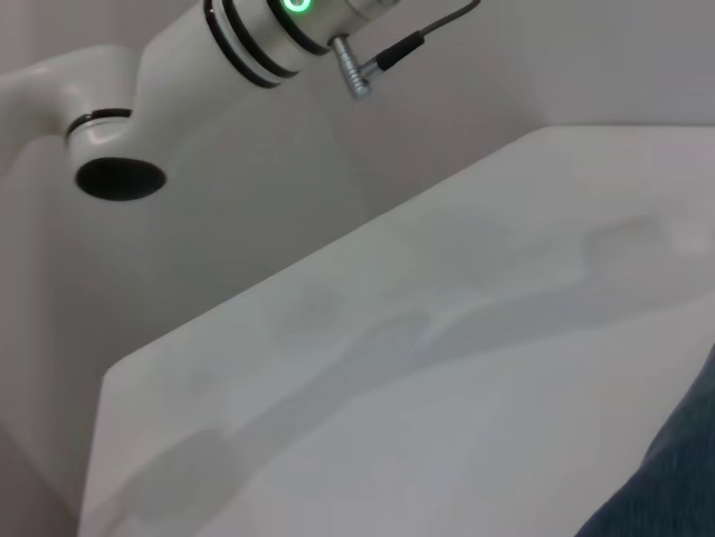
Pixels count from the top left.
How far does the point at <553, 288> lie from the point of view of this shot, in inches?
17.6

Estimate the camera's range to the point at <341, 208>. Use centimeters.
140.4

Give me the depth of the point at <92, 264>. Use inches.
55.2

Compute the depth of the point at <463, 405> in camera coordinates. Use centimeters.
37.4

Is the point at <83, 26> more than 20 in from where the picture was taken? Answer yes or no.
Yes

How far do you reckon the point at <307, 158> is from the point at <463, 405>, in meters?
1.042

